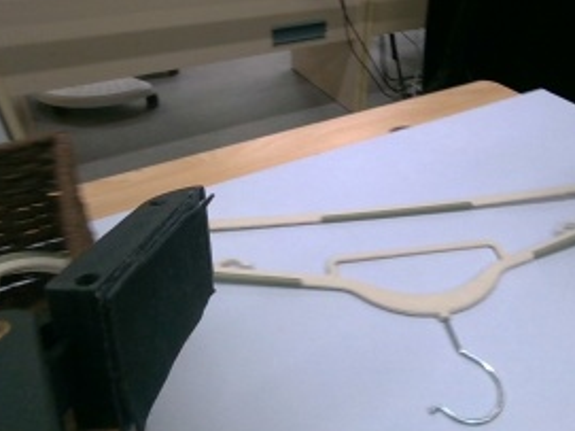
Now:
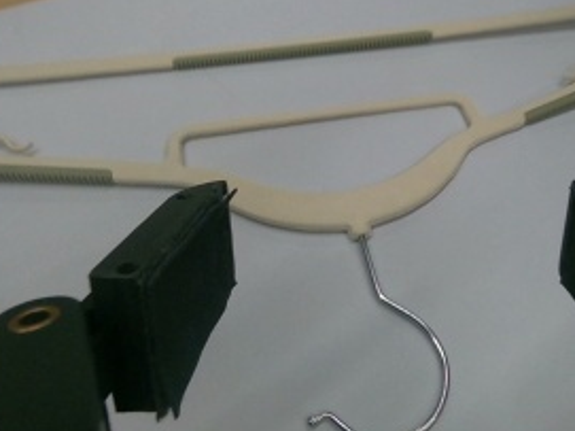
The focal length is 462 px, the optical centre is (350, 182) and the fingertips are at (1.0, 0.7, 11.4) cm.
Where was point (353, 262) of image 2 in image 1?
[443, 333]
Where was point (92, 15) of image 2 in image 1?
[265, 189]
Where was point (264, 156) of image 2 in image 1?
[382, 273]
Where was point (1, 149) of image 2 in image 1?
[236, 265]
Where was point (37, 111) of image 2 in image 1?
[249, 245]
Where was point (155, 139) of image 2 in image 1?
[317, 263]
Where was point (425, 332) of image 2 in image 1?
[487, 370]
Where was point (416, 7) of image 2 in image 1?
[460, 186]
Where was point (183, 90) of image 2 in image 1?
[329, 235]
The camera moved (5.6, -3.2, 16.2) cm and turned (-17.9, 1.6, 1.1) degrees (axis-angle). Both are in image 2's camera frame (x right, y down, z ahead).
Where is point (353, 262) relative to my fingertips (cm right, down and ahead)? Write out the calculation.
Same point in image 1: (443, 333)
Lens distortion: small
With the camera's turn undone = (443, 333) rotated by (17.9, -1.6, -1.1) degrees = (427, 182)
Parallax in y = 182 - 262 = -80 px
Pixels from centre = 182 - 182 = 0 px
Depth = (focal length × move down - pixels from centre × move ahead) / parallax = (462 × (-3.2) - 0 × 16.2) / (-80) = (-1478.4 - 0) / (-80) = -1478.4 / (-80) = 18.5 cm
Right of the camera = (x - centre x) × depth / focal length = (353 - 350) × 18.5 / 462 = 0.1 cm
Down from the camera = (y - centre y) × depth / focal length = (262 - 182) × 18.5 / 462 = 3.2 cm
From the fingertips = (right, down, depth) - fingertips = (0.1, 3.2, 18.5) - (1.0, 0.7, 11.4) = (-0.9, 2.5, 7.1) cm
Between the fingers? no
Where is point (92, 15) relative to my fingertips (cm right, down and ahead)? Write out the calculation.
Same point in image 1: (265, 189)
Lens distortion: small
With the camera's turn undone = (265, 189) rotated by (17.9, -1.6, -1.1) degrees = (246, 42)
Parallax in x = 246 - 92 = 154 px
Pixels from centre = 246 - 350 = -104 px
Depth = (focal length × move right - pixels from centre × move ahead) / parallax = (462 × 5.6 - (-104) × 16.2) / 154 = (2587.2 - (-1684.8)) / 154 = 4272 / 154 = 27.7 cm
Right of the camera ≈ -15.7 cm
Down from the camera ≈ -10.1 cm
From the fingertips = (right, down, depth) - fingertips = (-15.7, -10.1, 27.7) - (1.0, 0.7, 11.4) = (-16.7, -10.8, 16.3) cm
Between the fingers? no
